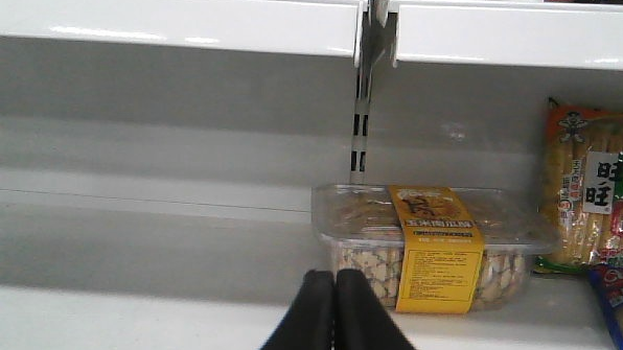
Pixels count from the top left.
Prompt: how far is the yellow label @ (442, 236) off the gripper centerline, left or right? A rough figure will do.
Response: 102 mm to the right, more or less.

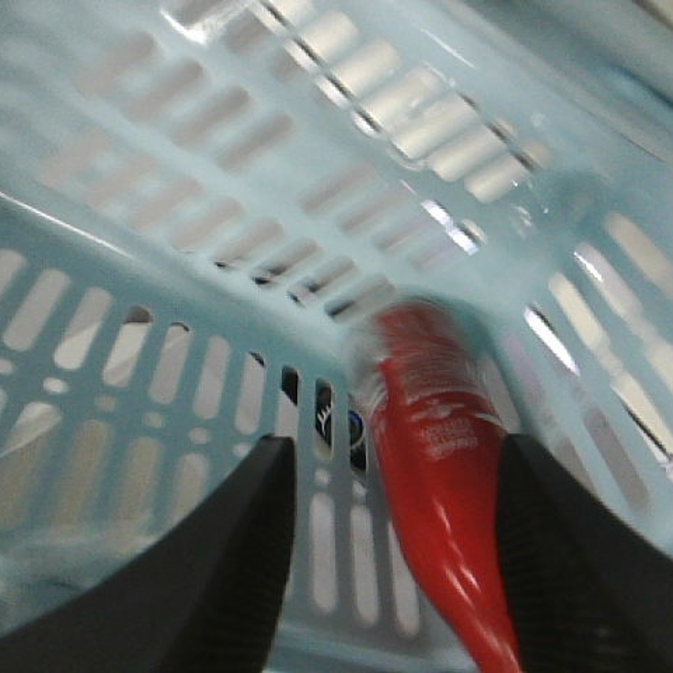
Prompt: how far is the pale blue basket @ (195, 182) off the gripper centerline, left or right? A rough figure will do.
Response: 83 mm to the left, more or less.

